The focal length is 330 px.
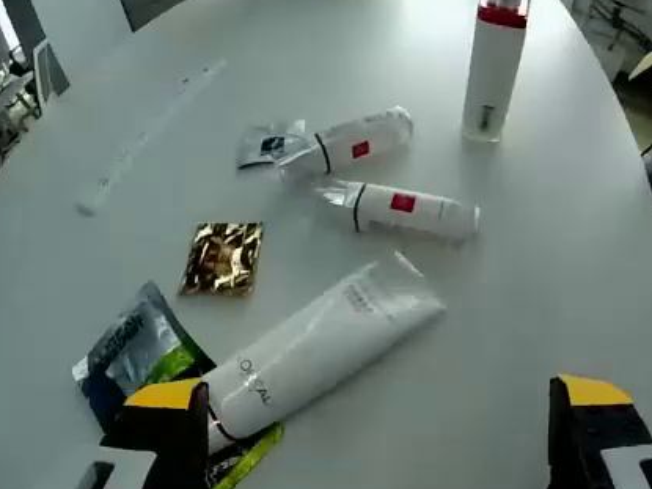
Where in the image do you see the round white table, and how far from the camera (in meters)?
(142, 44), 0.633 meters

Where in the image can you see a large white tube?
(324, 343)

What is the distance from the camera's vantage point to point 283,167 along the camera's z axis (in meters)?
0.27

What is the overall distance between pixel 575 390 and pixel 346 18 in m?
0.59

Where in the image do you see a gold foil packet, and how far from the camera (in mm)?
(223, 257), 248 mm

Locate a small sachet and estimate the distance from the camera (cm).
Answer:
(271,143), 30.9 cm

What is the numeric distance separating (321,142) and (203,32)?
0.54 meters

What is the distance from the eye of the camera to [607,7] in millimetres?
1038

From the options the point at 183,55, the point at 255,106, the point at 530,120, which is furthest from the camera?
the point at 183,55

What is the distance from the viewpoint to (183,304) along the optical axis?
0.771 feet

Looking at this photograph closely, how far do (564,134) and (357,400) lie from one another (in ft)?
1.04

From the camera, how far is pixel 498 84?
0.21 metres

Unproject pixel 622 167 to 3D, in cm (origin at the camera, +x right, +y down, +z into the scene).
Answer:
(30.0, -7.7, 23.2)

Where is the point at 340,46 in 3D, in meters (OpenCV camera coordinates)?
(0.013, -0.278, 0.410)

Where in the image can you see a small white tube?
(401, 209)

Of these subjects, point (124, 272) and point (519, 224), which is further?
point (124, 272)

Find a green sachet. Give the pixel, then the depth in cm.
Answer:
(150, 359), 21.3 cm

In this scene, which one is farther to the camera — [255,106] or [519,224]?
[255,106]

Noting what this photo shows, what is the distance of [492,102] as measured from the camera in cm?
23.2

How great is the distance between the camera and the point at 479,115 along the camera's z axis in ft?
0.81

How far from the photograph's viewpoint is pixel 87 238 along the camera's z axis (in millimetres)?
295

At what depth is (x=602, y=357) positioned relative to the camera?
15.7 centimetres

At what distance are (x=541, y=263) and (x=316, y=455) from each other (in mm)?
199
